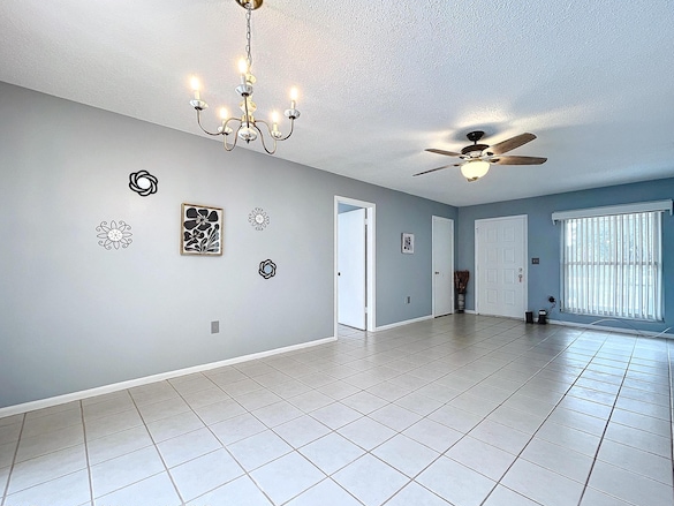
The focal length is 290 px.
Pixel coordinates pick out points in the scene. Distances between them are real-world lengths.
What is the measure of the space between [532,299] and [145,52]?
22.4 feet

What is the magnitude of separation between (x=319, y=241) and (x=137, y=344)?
245 cm

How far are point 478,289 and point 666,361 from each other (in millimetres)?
3371

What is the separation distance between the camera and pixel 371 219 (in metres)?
5.07

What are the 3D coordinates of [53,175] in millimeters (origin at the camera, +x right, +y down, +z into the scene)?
(-2374, -642, 2554)

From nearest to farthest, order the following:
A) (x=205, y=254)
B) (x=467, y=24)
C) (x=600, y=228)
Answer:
1. (x=467, y=24)
2. (x=205, y=254)
3. (x=600, y=228)

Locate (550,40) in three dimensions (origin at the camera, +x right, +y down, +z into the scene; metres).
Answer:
(1.29, -1.28, 1.76)

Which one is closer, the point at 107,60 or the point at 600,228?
the point at 107,60

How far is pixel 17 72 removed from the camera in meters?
2.25

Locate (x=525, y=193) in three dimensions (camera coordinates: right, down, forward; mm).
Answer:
(3610, -1130, 5487)

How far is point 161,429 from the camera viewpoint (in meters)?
2.10

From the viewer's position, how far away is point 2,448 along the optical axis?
1908mm

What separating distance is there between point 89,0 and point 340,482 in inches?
114

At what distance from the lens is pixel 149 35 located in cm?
185

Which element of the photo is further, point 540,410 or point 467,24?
point 540,410

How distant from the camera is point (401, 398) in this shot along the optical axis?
251 cm

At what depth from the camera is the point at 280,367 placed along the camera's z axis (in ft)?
10.9

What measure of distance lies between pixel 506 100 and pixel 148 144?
3325 mm

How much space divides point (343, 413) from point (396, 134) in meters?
2.73

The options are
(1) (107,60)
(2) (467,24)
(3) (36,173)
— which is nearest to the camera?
(2) (467,24)

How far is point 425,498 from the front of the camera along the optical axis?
4.67 ft

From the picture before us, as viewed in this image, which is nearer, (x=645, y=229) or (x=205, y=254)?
(x=205, y=254)

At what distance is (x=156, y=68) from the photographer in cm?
217
